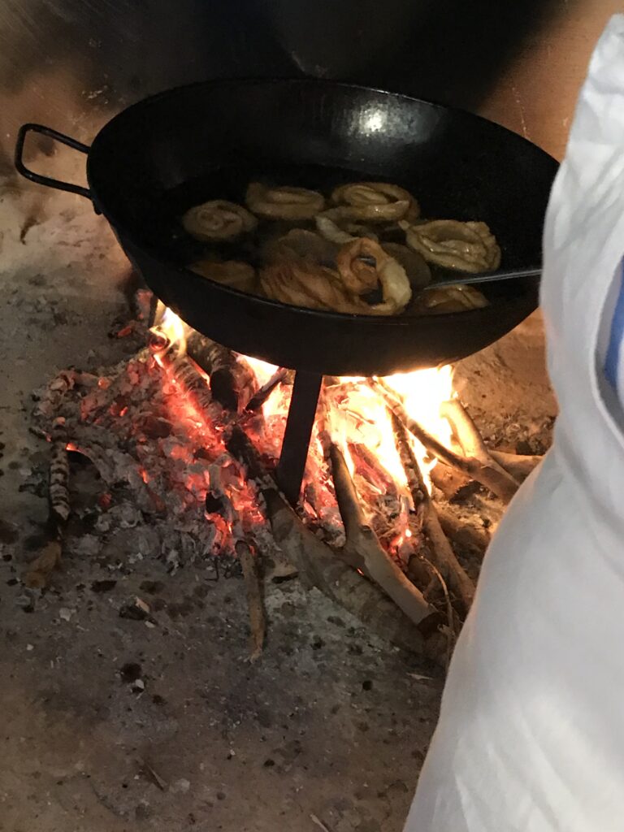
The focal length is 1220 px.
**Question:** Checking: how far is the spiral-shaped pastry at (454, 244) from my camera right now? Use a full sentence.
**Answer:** The depth of the spiral-shaped pastry at (454, 244) is 120.7 cm.

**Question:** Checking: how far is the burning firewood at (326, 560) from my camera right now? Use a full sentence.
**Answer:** The depth of the burning firewood at (326, 560) is 130.5 cm.

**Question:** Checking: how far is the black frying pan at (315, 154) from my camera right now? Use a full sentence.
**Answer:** The depth of the black frying pan at (315, 154) is 134.1 cm.

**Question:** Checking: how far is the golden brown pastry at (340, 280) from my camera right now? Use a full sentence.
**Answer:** The depth of the golden brown pastry at (340, 280) is 116.5 cm.

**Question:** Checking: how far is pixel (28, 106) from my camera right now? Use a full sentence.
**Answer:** The depth of pixel (28, 106) is 148.5 cm.

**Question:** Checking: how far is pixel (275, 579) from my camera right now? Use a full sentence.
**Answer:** The depth of pixel (275, 579) is 133.3 cm.

